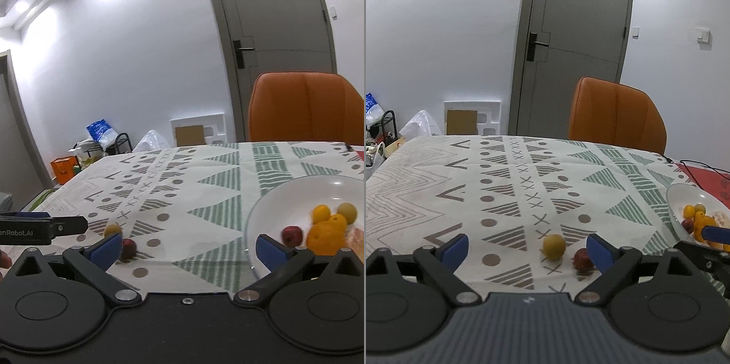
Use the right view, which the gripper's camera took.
Prompt: Between the counter at x=419, y=196 and the yellow fruit at x=554, y=247, what's the distance?
Response: 0.195 m

Prompt: More than 0.06 m wide: is that true of the yellow fruit at x=554, y=247? Answer yes or no.
Response: no

Prompt: What's the depth to the counter at x=419, y=196?
Response: 0.265 m

